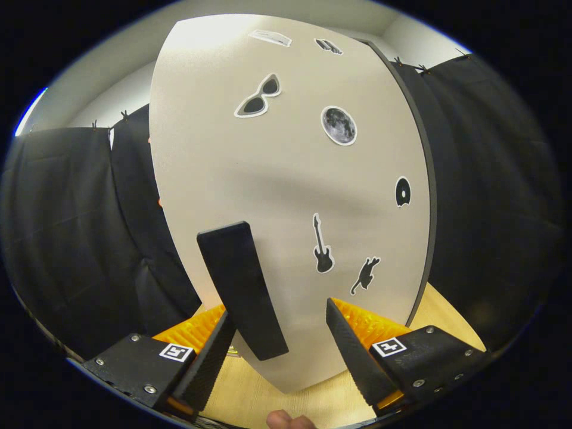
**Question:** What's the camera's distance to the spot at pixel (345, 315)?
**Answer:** 11.4 centimeters

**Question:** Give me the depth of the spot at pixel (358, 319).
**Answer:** 10.6 centimeters

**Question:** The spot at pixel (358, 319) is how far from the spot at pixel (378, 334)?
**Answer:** 2.4 centimeters

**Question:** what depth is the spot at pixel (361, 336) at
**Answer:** 8.5 centimeters

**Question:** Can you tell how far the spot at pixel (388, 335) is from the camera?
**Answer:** 7.7 centimeters

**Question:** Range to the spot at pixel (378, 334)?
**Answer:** 8.2 centimeters

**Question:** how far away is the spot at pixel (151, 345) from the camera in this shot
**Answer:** 5.7 centimeters

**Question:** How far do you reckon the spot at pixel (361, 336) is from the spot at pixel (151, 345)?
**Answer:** 11.5 centimeters

